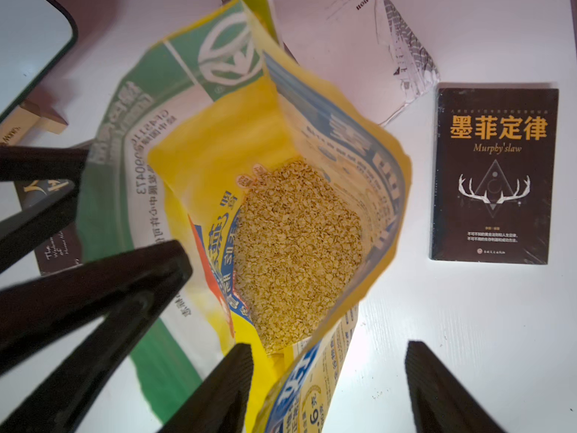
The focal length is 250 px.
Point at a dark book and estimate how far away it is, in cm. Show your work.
Pixel: (495, 124)
Edge pixels: (435, 171), (553, 176)
Size in the image = √((553 - 435)² + (176 - 171)²) = 118 px
Actual size ≈ 14.7 cm
Depth = focal length · actual size / size in the image = 250 · 14.7 / 118 = 31.1 cm
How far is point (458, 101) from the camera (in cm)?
32.4
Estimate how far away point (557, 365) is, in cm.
33.8
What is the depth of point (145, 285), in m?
0.069
